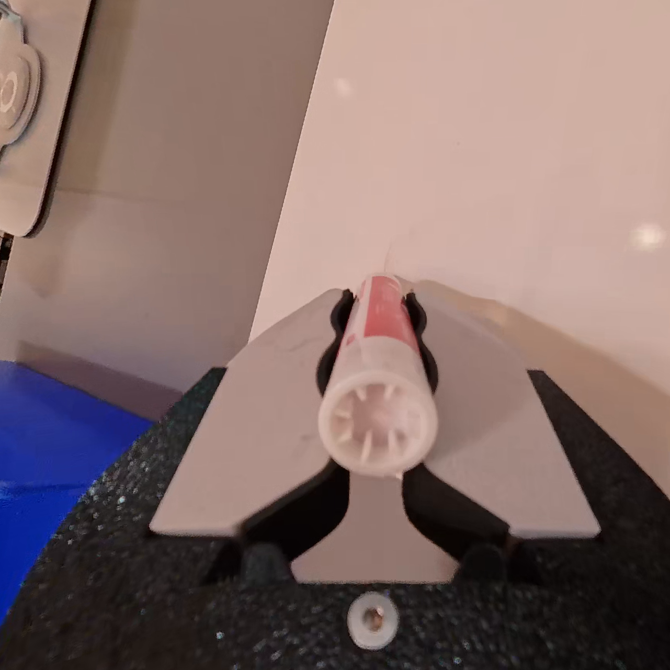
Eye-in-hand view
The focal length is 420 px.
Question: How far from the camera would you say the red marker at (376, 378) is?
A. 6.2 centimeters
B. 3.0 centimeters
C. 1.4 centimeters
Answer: A. 6.2 centimeters

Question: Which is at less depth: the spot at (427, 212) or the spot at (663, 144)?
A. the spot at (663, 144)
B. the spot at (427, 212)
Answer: A. the spot at (663, 144)

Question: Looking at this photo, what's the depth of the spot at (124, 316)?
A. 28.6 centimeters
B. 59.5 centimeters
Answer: A. 28.6 centimeters

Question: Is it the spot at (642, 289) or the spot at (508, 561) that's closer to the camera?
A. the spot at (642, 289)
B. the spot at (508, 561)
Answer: B. the spot at (508, 561)

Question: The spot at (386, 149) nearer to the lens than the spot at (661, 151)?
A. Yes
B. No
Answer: B. No

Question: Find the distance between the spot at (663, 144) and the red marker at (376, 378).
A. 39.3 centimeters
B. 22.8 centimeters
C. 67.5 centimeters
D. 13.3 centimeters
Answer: D. 13.3 centimeters

